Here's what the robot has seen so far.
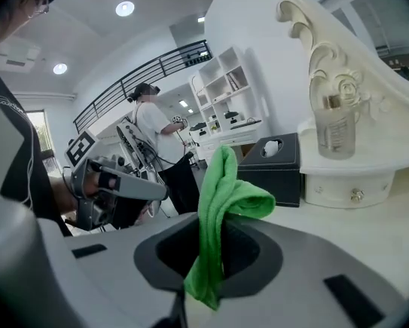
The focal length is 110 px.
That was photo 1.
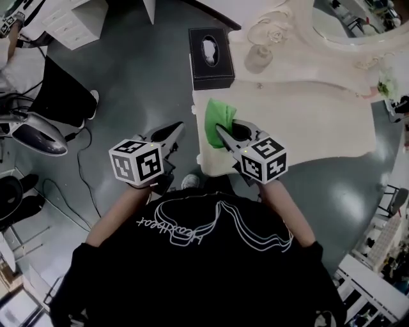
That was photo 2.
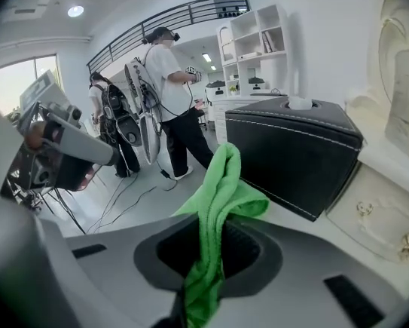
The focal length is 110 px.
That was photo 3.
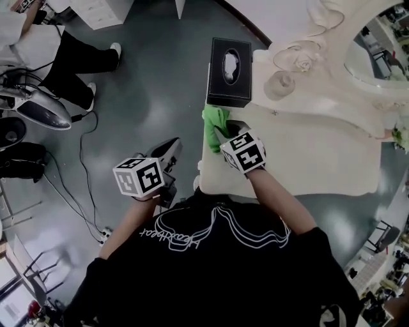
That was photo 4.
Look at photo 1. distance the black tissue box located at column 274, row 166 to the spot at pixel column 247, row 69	1.68 m.
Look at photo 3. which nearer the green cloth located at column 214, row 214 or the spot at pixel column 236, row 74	The green cloth located at column 214, row 214.
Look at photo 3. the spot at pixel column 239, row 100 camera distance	1.23 m.
